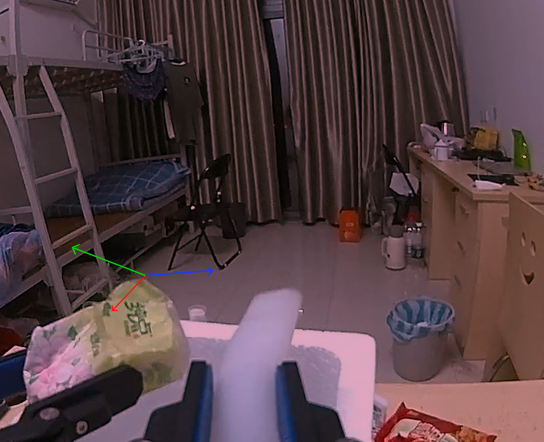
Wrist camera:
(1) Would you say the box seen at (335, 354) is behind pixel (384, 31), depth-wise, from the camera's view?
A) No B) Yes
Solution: A) No
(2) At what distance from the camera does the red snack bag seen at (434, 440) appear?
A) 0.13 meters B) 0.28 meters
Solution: B) 0.28 meters
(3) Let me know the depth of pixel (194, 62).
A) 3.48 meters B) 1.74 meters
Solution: A) 3.48 meters
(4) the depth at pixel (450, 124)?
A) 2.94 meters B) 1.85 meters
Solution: A) 2.94 meters
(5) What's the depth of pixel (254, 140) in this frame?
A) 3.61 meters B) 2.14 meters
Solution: A) 3.61 meters
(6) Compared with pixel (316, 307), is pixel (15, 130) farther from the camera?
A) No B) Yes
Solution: A) No
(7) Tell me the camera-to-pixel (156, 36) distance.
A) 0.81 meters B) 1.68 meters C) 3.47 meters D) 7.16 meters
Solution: C) 3.47 meters
